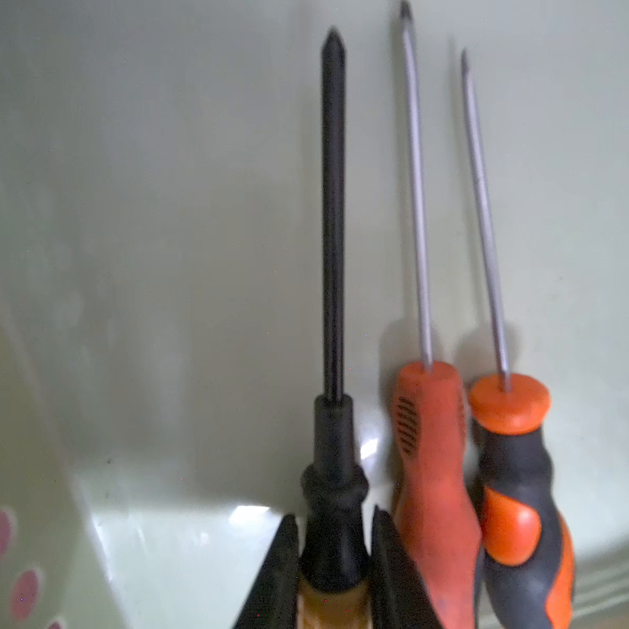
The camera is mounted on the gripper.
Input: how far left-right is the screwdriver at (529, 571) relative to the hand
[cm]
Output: That's 5.1 centimeters right.
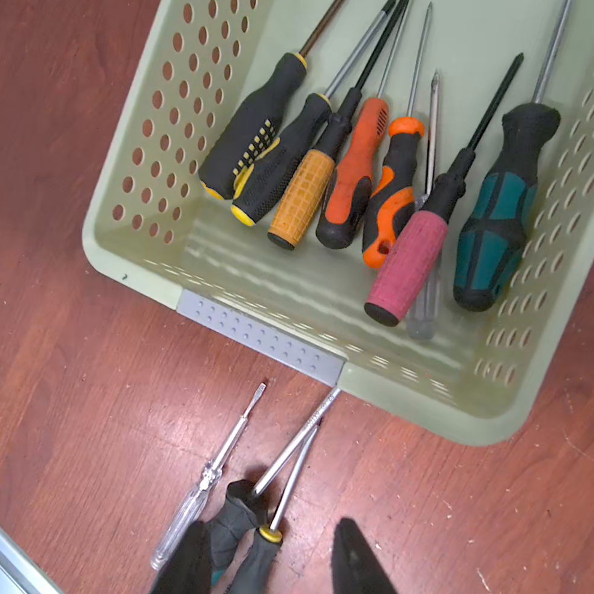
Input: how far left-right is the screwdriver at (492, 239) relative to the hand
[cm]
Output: That's 11.1 centimeters right.
